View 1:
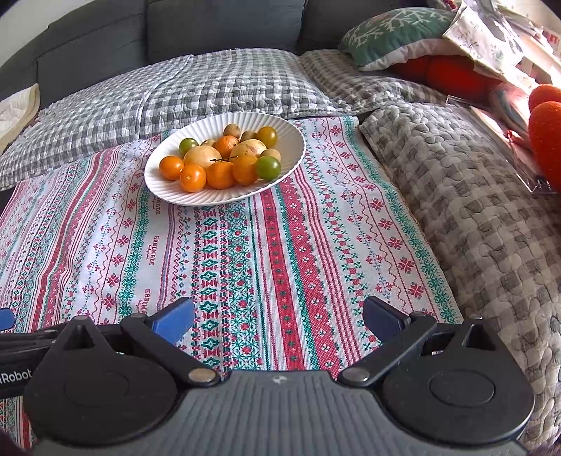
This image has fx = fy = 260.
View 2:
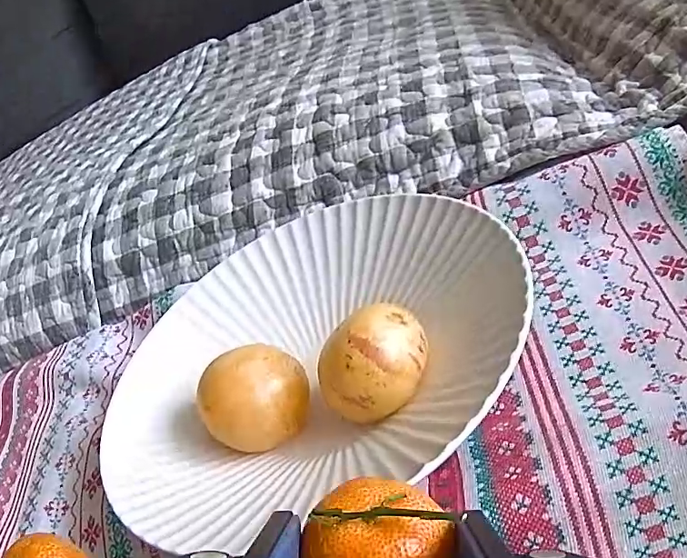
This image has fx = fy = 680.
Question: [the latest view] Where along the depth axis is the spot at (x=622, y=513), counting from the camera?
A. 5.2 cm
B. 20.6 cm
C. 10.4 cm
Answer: B

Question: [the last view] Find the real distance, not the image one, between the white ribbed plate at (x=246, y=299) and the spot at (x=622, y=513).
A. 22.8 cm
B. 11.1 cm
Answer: A

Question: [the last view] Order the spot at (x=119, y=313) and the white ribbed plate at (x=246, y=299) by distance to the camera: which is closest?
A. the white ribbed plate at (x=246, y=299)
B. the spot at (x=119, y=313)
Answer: A

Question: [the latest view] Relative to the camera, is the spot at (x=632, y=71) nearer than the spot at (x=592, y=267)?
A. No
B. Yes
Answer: A

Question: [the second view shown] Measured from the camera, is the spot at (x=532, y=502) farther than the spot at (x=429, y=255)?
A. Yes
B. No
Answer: B

